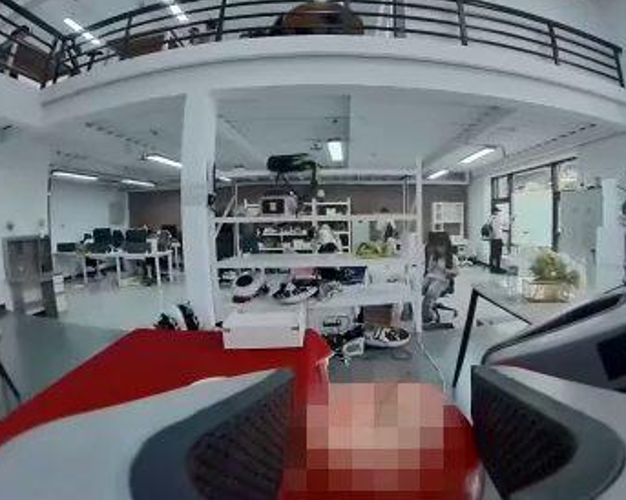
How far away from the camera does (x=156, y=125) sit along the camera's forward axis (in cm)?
384.6

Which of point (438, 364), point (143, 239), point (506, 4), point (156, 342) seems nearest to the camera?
point (156, 342)

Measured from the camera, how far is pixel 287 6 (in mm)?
2567

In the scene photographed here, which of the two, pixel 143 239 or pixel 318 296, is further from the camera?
pixel 143 239

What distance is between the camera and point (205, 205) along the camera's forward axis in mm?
2553

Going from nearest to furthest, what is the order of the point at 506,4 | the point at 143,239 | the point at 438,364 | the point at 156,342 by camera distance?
the point at 156,342, the point at 438,364, the point at 506,4, the point at 143,239

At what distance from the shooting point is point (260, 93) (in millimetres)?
2507

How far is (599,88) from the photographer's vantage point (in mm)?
1808

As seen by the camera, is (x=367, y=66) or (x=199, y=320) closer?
(x=367, y=66)

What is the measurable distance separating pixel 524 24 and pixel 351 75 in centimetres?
246.4

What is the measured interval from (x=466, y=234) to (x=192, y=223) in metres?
5.44

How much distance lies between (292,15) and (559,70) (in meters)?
3.00

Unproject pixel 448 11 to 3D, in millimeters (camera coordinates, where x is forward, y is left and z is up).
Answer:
(2196, -1353, 2690)

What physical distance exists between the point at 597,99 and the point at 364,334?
386.2 cm

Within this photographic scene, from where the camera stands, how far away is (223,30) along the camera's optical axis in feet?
8.18

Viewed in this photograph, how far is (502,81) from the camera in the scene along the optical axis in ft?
6.70

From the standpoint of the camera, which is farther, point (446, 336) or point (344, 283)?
point (344, 283)

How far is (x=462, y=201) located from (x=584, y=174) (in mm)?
2678

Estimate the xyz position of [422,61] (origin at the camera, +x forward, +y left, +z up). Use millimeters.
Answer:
(2124, -953, 1804)

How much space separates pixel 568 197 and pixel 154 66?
5834 millimetres

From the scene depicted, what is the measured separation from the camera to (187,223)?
258.9 centimetres

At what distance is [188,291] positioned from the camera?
2.66m

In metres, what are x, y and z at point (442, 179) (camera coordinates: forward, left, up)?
(5.449, -2.796, 1.560)
